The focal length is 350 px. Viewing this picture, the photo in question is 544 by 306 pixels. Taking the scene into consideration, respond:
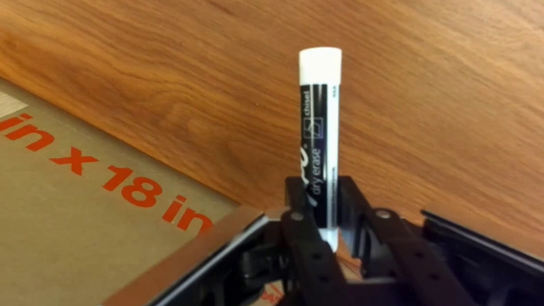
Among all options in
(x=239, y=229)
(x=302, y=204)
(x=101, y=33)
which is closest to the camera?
(x=239, y=229)

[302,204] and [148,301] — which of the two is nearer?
[148,301]

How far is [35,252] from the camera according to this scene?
0.17 meters

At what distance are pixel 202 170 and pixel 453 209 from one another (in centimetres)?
18.3

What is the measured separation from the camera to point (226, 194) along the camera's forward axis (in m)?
0.27

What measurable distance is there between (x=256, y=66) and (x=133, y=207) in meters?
0.12

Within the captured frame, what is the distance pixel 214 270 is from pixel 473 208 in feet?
0.72

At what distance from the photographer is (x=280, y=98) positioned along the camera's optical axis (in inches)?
9.33

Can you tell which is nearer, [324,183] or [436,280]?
[436,280]

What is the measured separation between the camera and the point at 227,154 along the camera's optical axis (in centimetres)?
25.7

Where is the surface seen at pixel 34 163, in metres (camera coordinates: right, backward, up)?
(-0.145, -0.212, -0.006)

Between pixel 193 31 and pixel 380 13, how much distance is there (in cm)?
11.5

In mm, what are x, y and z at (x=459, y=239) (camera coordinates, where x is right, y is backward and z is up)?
(60, -113, -27)

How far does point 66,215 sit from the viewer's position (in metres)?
0.20

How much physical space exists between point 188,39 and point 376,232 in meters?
0.17

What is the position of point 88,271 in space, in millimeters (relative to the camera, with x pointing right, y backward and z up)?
(-94, -177, -60)

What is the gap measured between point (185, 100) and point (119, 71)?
0.163ft

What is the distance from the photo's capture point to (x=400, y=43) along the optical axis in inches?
8.51

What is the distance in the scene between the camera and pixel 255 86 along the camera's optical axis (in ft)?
0.77

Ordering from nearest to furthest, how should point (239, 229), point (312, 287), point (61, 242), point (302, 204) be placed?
1. point (312, 287)
2. point (239, 229)
3. point (302, 204)
4. point (61, 242)

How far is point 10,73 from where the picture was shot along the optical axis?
0.25 meters

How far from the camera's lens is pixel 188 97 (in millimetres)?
244

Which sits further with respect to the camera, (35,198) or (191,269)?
(35,198)
